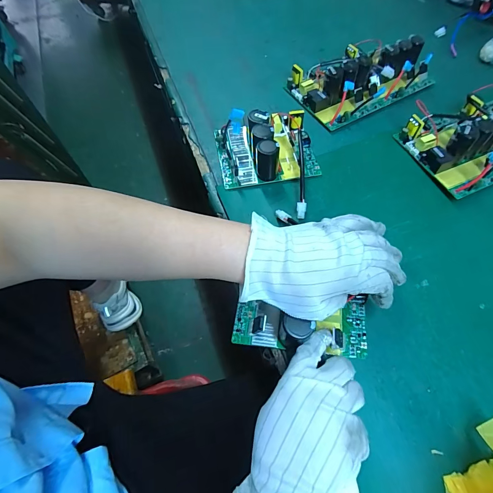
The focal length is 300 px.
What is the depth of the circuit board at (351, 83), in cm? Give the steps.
Edges: (287, 92), (424, 42)
Real size ≈ 24.9 cm
Size in pixels = √((424 − 287)² + (92 − 42)²) = 146 px
Distance from the camera = focal length × real size / size in pixels = 300 × 24.9 / 146 = 51.2 cm
